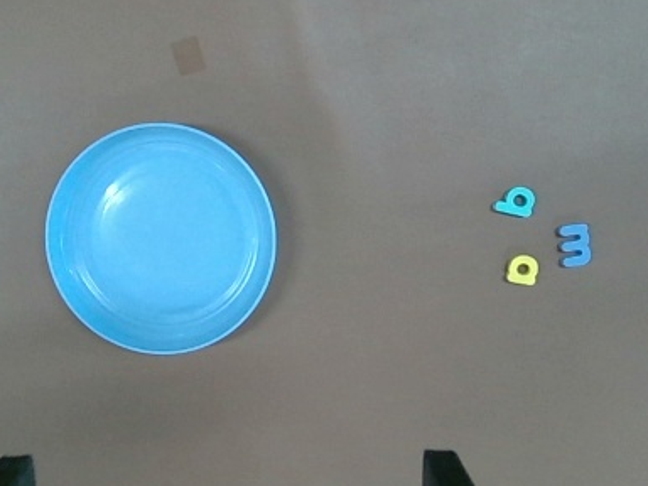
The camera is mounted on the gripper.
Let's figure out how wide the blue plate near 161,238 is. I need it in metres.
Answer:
Approximately 0.199 m.
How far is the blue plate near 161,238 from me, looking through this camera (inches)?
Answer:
I'd estimate 22.6 in.
